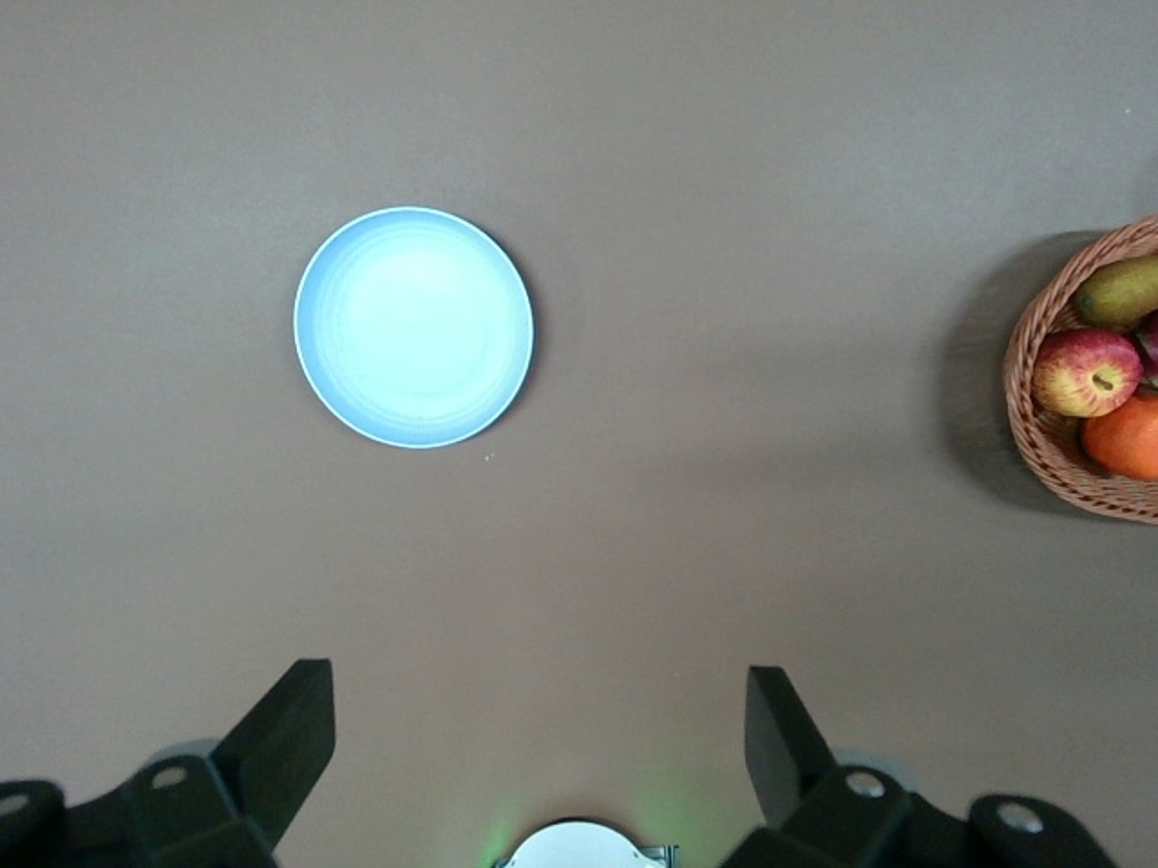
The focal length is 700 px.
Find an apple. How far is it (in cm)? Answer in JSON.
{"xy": [1086, 371], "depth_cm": 54.0}
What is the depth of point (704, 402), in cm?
61.8
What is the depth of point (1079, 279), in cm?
53.1
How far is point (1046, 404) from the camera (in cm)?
57.1
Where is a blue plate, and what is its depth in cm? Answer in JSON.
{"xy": [415, 326], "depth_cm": 59.7}
